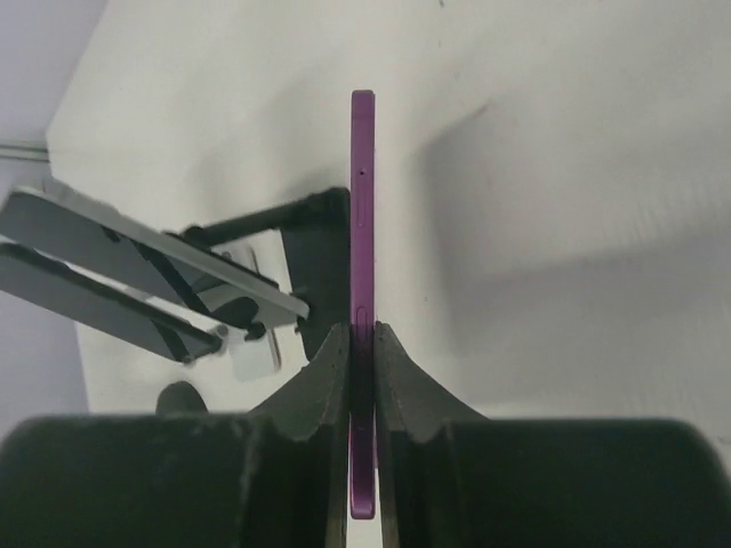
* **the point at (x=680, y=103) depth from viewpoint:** 17.0 centimeters
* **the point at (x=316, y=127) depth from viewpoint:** 31.1 centimeters
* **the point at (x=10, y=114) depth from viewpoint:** 71.5 centimeters
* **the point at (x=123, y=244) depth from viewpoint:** 20.3 centimeters
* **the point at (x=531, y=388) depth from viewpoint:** 22.0 centimeters
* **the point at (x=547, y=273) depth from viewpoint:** 21.0 centimeters
